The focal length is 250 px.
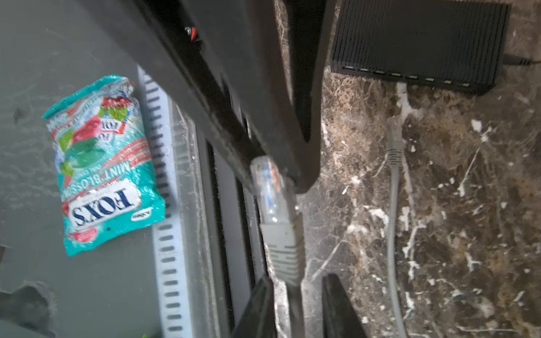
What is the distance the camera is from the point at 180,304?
0.951 ft

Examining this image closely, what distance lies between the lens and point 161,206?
281 mm

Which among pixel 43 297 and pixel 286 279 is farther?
pixel 43 297

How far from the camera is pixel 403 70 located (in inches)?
7.80

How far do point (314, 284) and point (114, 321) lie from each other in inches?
9.27

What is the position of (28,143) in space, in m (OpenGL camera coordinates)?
(-0.321, 0.034, -0.371)

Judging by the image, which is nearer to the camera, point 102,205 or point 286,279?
point 286,279

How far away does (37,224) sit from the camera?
36.0 cm

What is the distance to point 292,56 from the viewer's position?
0.087 m

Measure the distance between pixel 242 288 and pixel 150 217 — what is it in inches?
4.73

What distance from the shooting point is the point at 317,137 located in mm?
87

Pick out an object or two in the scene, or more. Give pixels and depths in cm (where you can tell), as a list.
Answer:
- switch (419, 39): 19.4 cm
- cable (295, 319)
- tabletop (481, 235): 19.9 cm

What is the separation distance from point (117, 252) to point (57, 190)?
0.389 feet

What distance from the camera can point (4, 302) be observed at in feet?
1.219

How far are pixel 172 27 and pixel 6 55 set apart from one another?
495mm

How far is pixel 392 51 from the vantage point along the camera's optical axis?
0.201 meters

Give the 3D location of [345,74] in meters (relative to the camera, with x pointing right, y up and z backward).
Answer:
(0.077, 0.090, -0.238)

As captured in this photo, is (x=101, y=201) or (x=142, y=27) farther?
(x=101, y=201)
